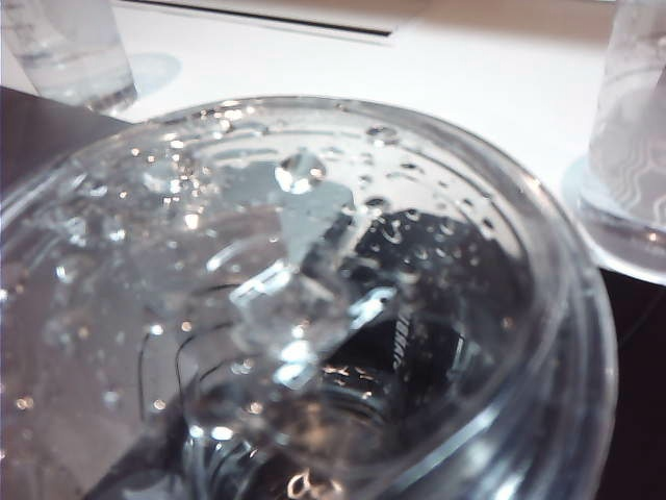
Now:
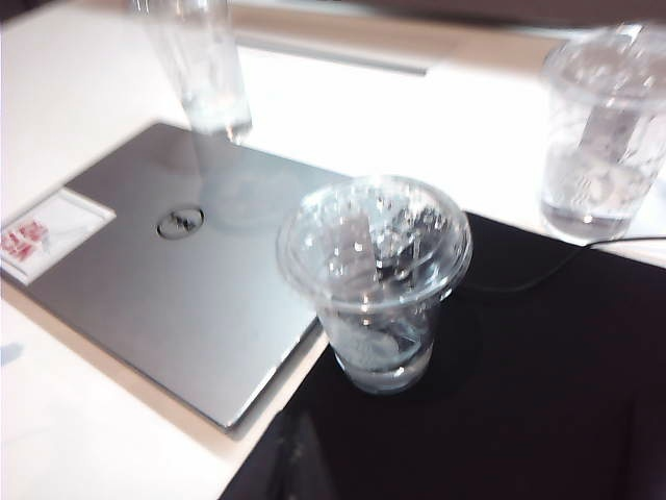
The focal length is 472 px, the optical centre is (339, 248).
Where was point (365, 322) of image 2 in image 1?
out of view
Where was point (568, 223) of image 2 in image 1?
[639, 244]
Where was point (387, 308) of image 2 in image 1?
out of view
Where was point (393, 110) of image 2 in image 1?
[345, 77]
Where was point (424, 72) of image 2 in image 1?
[388, 32]
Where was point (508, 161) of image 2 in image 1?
[516, 145]
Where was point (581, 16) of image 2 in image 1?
out of view
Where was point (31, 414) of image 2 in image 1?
out of view
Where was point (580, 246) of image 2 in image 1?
[661, 286]
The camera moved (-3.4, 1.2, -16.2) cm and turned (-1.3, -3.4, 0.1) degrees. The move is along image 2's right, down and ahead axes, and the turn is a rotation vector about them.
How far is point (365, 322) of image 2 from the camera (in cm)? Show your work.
Same point in image 1: out of view, so can't triangulate
Depth ≈ 22.0 cm
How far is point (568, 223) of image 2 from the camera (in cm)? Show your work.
Same point in image 1: (639, 244)
Lens distortion: small
Corrected for the turn = (639, 244) rotated by (1.3, 3.4, -0.1) degrees = (680, 232)
Parallax in x = 680 - 568 = 112 px
Pixels from centre = 680 - 339 = 341 px
Depth = (focal length · move right - pixels from centre · move ahead) / parallax = (472 · (-3.4) - 341 · (-16.2)) / 112 = (-1604.8 - (-5524.2)) / 112 = 3919.4 / 112 = 35.0 cm
